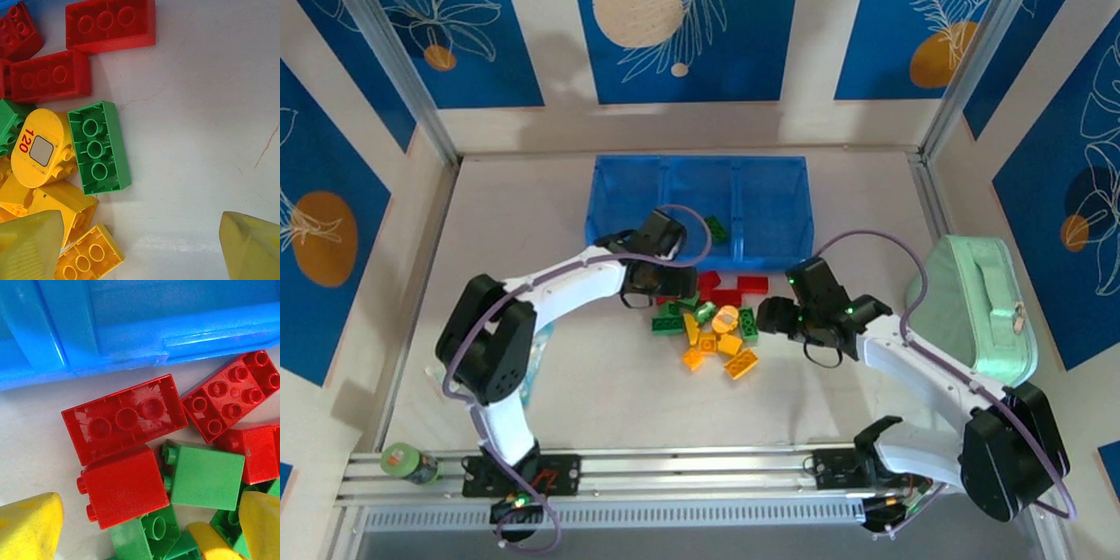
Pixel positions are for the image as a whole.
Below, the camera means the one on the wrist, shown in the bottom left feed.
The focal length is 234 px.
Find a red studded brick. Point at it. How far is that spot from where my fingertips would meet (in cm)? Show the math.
Where the fingertips would meet: at (151, 504), depth ≈ 9.4 cm
Red studded brick: at (232, 394), depth ≈ 14.0 cm
Ahead = object depth - fingertip depth = 14.0 - 9.4 = 4.6 cm
Right of the fingertips ≈ 5.0 cm
Down from the fingertips ≈ -4.9 cm
Total distance = √(ahead² + right² + down²) = √(4.6² + 5.0² + (-4.9)²) = 8.4 cm
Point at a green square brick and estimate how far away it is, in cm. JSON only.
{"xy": [206, 474], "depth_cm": 12.7}
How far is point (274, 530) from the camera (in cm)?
6.8
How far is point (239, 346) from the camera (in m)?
0.128
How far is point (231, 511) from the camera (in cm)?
15.1
